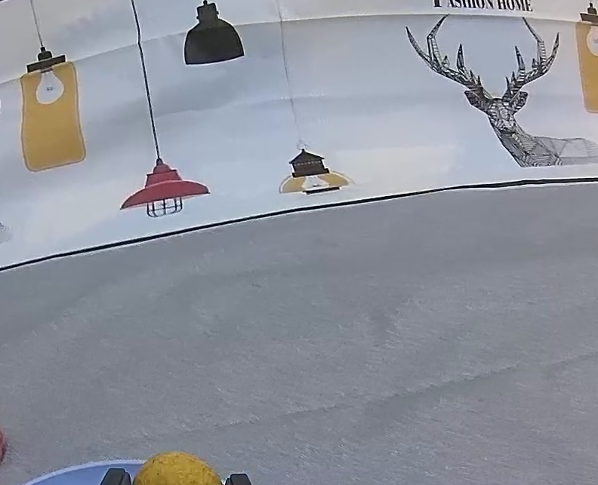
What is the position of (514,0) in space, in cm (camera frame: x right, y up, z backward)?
(24.9, 27.7, -56.1)

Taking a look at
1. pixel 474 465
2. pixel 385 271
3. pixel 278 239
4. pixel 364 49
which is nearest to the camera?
pixel 474 465

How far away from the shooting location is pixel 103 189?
0.51 meters

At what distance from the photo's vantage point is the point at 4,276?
1.412ft

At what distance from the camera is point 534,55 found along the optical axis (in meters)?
0.58

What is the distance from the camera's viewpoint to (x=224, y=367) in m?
0.34

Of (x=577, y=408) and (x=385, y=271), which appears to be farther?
(x=385, y=271)

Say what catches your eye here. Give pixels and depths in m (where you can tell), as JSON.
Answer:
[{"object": "grey cloth", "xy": [448, 376], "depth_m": 0.322}, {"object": "white printed band", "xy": [260, 96]}]

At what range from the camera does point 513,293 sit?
0.38 m

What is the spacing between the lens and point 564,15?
0.57 metres

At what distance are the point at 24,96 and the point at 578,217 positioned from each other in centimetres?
53.0

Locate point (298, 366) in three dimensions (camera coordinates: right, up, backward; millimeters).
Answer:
(0, -74, -333)

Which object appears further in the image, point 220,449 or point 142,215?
point 142,215

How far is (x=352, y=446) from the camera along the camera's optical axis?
28.4cm

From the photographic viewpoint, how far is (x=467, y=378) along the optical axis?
1.047ft

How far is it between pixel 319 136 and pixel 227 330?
0.26m

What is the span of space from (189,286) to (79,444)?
147mm

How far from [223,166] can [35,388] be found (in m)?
0.28
